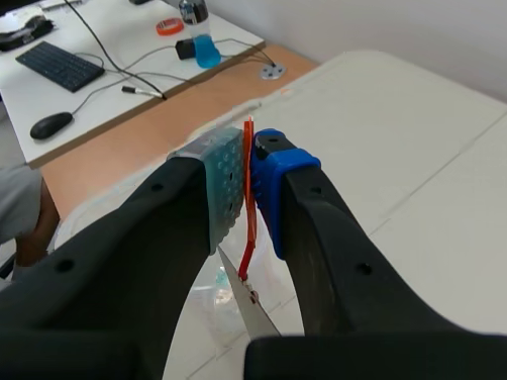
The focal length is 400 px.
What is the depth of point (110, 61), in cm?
123.3
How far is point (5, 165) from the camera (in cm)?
211.3
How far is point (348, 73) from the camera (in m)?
0.626
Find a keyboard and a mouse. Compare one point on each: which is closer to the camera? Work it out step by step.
Keyboard: pixel (64, 64), depth ≈ 124.2 cm
Mouse: pixel (49, 124), depth ≈ 98.5 cm
Comparison: 98.5 < 124.2
Answer: mouse
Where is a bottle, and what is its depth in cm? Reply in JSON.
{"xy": [191, 4], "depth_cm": 100.1}
